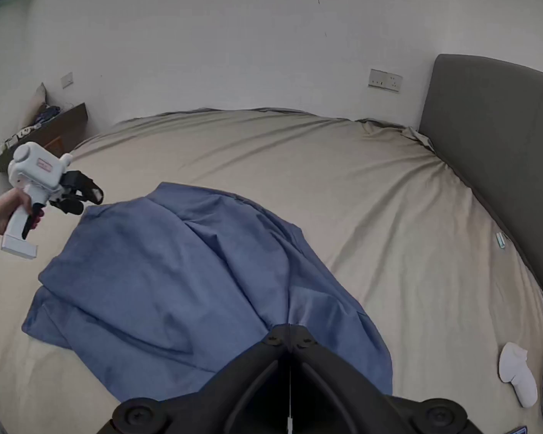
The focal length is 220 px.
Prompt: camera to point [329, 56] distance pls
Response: Seen from the camera, point [329, 56] lies at a depth of 885 mm.

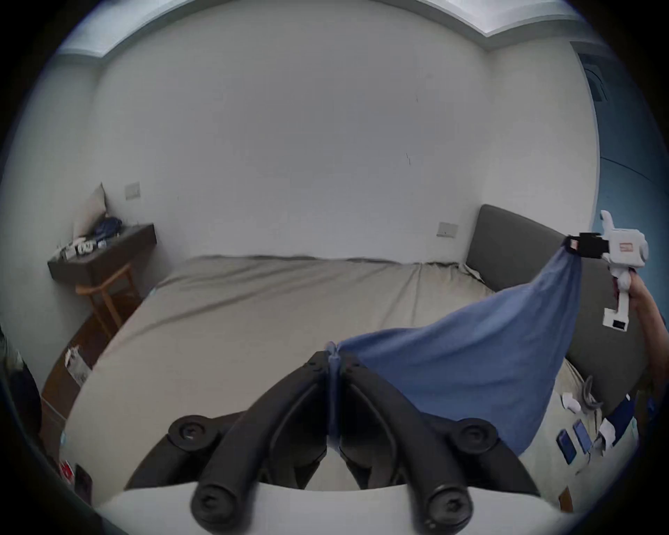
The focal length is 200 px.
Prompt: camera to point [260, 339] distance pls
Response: Seen from the camera, point [260, 339] lies at a depth of 602 mm.

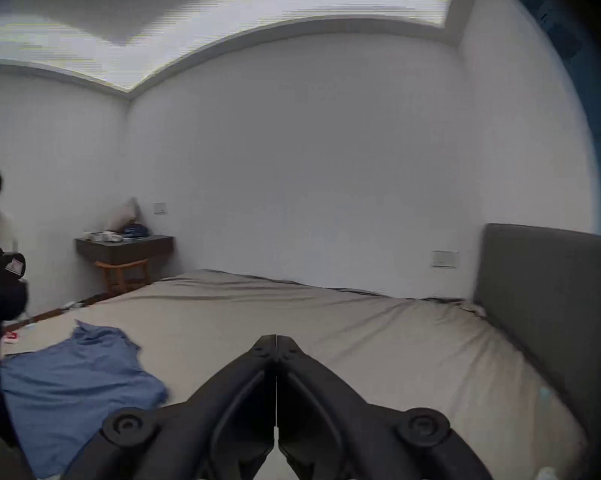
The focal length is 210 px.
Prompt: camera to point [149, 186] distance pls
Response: Seen from the camera, point [149, 186] lies at a depth of 1637 mm.

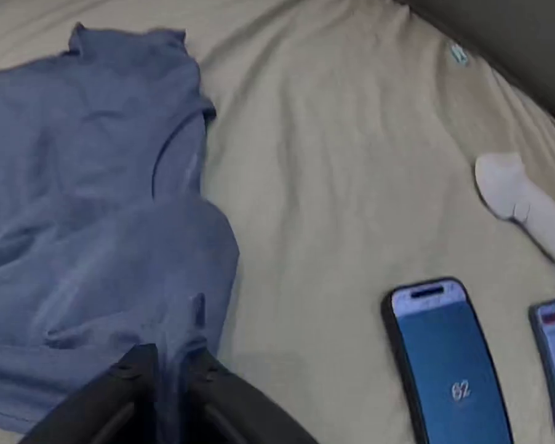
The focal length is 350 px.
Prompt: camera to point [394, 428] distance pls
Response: Seen from the camera, point [394, 428] lies at a depth of 187 mm.

